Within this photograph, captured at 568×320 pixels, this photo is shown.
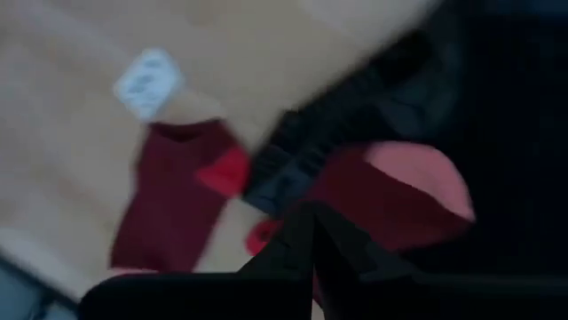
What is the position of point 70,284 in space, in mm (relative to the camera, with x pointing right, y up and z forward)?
(-226, -129, 299)

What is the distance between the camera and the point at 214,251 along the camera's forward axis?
25.9 centimetres

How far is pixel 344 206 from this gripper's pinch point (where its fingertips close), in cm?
7.9

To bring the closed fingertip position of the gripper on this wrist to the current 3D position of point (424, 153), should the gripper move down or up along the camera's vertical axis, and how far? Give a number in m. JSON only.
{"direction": "up", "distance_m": 0.023}

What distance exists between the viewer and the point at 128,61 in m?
0.238

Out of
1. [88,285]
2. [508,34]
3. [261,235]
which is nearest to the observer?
[508,34]

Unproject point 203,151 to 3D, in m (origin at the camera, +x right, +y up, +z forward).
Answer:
(-0.068, 0.008, 0.238)

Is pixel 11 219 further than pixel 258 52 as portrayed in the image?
Yes

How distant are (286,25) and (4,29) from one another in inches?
9.96

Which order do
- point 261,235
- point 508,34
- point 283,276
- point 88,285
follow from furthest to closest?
point 88,285, point 261,235, point 508,34, point 283,276

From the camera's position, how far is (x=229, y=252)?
256 mm

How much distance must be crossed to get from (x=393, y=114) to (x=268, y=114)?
0.301ft

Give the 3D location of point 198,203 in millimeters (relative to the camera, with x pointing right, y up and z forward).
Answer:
(-75, -35, 246)

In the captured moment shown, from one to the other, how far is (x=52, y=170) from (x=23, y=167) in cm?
3.4

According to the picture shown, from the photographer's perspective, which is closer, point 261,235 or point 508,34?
point 508,34

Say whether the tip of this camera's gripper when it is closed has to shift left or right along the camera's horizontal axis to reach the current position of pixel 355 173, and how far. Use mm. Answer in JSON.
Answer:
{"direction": "right", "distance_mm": 33}

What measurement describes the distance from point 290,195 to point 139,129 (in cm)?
14.6

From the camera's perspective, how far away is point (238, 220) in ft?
0.812

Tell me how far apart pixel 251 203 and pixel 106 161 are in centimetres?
14.2

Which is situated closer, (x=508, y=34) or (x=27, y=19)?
(x=508, y=34)

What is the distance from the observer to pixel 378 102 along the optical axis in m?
0.197

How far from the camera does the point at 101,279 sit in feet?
0.950

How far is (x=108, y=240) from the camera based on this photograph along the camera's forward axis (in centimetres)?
27.9

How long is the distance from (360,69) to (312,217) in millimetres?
151

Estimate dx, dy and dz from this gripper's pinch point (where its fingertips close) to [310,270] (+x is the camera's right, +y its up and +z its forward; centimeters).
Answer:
(-0.6, -0.3, -5.2)

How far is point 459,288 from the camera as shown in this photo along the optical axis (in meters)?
0.034

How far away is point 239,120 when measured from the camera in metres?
0.230
